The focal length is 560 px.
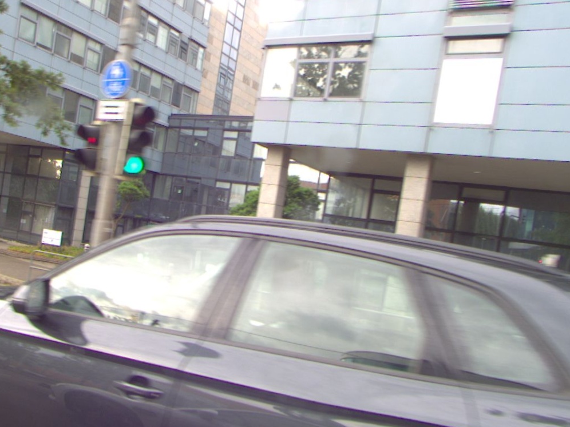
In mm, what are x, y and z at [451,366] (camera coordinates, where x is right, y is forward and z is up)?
(912, 3267, -822)

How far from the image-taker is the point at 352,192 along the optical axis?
27.7 metres

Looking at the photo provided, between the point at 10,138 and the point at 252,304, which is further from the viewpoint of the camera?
the point at 10,138

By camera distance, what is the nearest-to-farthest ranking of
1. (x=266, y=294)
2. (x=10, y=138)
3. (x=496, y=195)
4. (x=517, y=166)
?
(x=266, y=294) → (x=517, y=166) → (x=496, y=195) → (x=10, y=138)

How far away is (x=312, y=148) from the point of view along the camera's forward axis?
19.8 m

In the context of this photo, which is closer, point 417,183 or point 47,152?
point 417,183

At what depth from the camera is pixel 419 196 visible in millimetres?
18280

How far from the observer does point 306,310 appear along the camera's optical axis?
2.28 meters

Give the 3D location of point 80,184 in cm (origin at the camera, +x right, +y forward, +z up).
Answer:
(-1301, 3463, 184)

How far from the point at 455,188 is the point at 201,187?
20.2 meters

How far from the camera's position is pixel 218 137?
3917 centimetres

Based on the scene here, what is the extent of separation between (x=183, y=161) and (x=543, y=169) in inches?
1060

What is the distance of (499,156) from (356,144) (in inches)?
162

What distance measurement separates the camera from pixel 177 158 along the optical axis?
4061cm

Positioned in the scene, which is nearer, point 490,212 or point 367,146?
point 367,146

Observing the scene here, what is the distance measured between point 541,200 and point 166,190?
90.0 feet

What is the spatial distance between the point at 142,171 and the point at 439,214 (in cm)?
1914

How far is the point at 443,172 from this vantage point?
2135cm

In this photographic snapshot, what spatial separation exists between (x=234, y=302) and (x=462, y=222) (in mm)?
22214

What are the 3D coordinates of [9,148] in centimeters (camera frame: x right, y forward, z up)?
(-1813, 3532, 420)

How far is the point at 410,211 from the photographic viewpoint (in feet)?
60.1

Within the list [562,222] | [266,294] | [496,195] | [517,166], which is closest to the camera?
[266,294]

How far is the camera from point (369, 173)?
24352 millimetres
